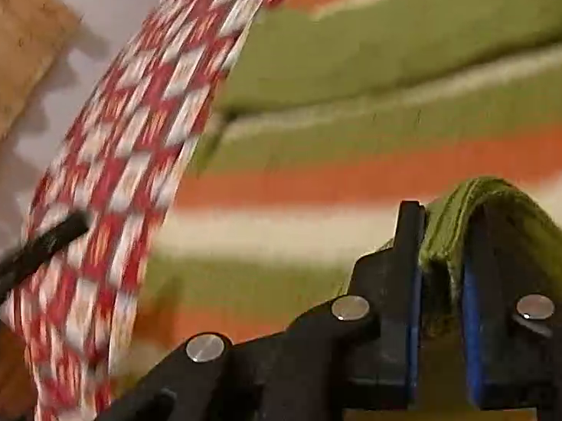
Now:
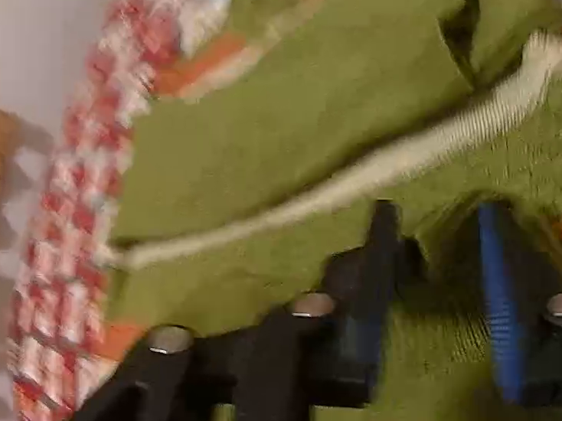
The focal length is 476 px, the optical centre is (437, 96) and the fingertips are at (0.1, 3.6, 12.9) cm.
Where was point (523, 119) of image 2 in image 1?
out of view
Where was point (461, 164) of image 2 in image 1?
[561, 71]
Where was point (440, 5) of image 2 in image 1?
out of view
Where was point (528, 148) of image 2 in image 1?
out of view
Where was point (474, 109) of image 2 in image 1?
out of view
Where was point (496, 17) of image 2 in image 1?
out of view
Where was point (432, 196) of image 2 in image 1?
[542, 86]
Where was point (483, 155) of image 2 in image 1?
out of view
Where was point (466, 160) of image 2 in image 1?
out of view
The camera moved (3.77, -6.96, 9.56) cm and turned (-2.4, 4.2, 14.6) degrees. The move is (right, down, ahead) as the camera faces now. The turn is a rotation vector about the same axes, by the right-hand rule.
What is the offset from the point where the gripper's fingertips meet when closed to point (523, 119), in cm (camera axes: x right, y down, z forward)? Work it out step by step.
Same point in image 1: out of view, so can't triangulate
Depth by eye ~ 16.9 cm
Right of the camera = (x - centre x) * depth / focal length = (523 - 437) * 16.9 / 476 = 3.1 cm
Down from the camera = (y - centre y) * depth / focal length = (119 - 96) * 16.9 / 476 = 0.8 cm
From the fingertips = (right, down, depth) - fingertips = (3.1, 0.8, 16.9) - (0.1, 3.6, 12.9) = (3.0, -2.8, 4.0) cm
Would closing now pinch that exact spot? no
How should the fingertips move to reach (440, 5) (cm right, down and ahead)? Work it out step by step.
Same point in image 1: out of view, so can't triangulate
Depth by eye ~ 22.4 cm
Right of the camera = (x - centre x) * depth / focal length = (440 - 437) * 22.4 / 476 = 0.1 cm
Down from the camera = (y - centre y) * depth / focal length = (5 - 96) * 22.4 / 476 = -4.3 cm
From the fingertips = (right, down, depth) - fingertips = (0.1, -4.3, 22.4) - (0.1, 3.6, 12.9) = (0.0, -7.9, 9.5) cm
Would closing now pinch that exact spot? no
